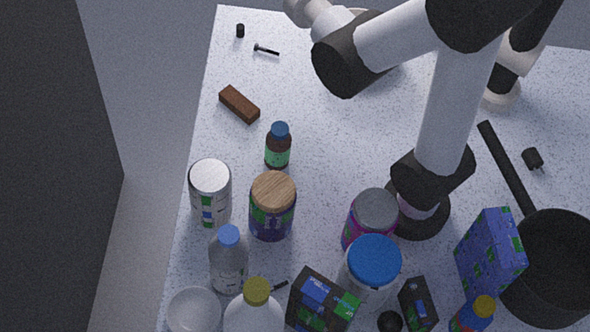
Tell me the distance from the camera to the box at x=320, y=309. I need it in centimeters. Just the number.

91.5

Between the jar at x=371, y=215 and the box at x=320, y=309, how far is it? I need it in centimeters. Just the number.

16.7

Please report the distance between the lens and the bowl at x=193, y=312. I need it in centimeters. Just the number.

104.3

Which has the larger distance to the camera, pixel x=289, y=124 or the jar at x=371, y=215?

pixel x=289, y=124

